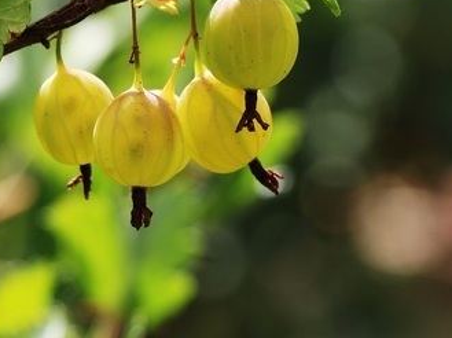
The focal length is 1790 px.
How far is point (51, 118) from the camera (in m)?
0.302
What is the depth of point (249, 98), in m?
0.289
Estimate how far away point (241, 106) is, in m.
0.298
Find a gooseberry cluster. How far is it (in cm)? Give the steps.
Position in the image: (172, 120)
Edges: (59, 161), (296, 43)
Size in the image = √((296 - 59)² + (161 - 43)²) = 265 px
Physical size ≈ 4.3 cm
Depth = focal length · physical size / size in the image = 1790 · 4.3 / 265 = 29.0 cm
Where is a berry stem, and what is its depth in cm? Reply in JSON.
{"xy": [135, 44], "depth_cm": 29.6}
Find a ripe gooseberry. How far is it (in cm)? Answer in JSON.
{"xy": [250, 43], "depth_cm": 28.1}
